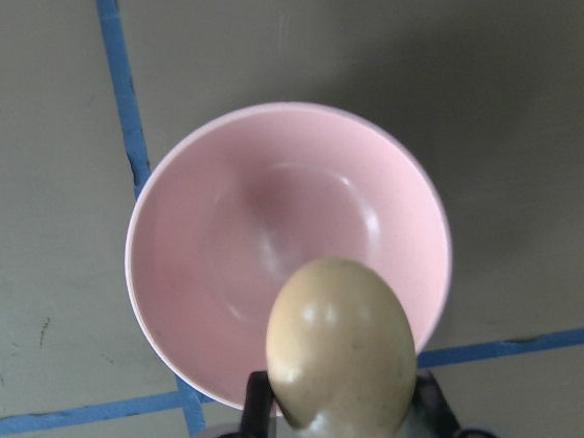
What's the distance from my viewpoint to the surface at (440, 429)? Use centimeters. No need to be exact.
Approx. 12 cm
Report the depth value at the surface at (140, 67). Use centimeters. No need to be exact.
Approx. 24 cm
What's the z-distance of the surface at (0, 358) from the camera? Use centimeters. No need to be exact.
Approx. 27 cm
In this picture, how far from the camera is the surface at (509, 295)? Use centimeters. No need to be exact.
Approx. 26 cm
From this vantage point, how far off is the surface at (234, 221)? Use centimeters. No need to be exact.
Approx. 24 cm
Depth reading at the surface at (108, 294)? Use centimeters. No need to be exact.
Approx. 26 cm
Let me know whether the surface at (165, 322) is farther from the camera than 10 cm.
Yes
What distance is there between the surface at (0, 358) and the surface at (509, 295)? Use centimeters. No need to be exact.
Approx. 28 cm
